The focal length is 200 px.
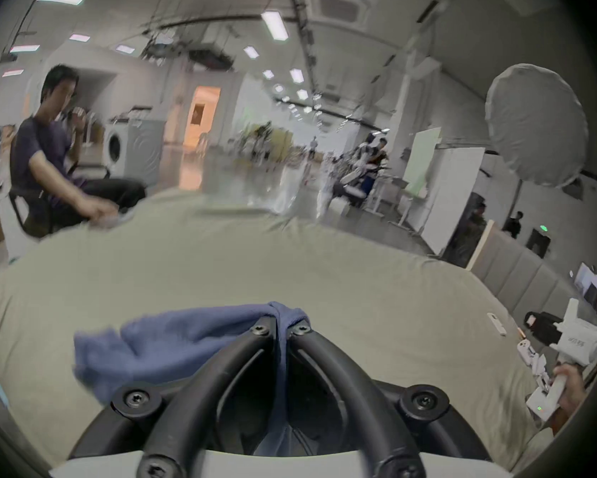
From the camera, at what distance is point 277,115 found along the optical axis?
6111 millimetres

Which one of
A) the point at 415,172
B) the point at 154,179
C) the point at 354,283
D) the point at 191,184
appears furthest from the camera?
the point at 415,172

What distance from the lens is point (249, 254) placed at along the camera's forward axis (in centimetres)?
61.2

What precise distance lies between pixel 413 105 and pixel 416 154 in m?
2.306

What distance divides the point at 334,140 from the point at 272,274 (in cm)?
697.7

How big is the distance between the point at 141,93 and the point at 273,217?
24.524 ft

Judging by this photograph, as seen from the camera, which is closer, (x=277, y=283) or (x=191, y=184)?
(x=277, y=283)

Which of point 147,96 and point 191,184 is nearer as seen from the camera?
point 191,184

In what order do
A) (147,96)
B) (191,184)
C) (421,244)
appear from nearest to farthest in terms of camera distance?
1. (191,184)
2. (421,244)
3. (147,96)

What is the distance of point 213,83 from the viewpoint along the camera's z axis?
525.2 centimetres

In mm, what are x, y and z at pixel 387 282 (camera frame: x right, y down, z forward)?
(326, 160, 695)

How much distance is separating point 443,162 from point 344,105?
4.662 meters

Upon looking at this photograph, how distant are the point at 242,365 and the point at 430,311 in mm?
734

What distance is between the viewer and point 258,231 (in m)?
0.762

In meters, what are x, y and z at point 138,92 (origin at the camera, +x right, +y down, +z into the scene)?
(-5.090, -4.694, 3.966)

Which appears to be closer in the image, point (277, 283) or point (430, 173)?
point (277, 283)

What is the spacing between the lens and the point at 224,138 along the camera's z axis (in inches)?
238.77

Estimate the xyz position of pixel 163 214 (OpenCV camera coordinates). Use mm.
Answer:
(-509, -86, 652)

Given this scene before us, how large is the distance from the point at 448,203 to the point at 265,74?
22.597 feet

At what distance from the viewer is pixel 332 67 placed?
547.1 centimetres

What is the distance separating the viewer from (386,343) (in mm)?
425

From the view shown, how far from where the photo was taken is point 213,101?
5.532 m

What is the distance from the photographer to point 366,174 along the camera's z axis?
12.796 feet
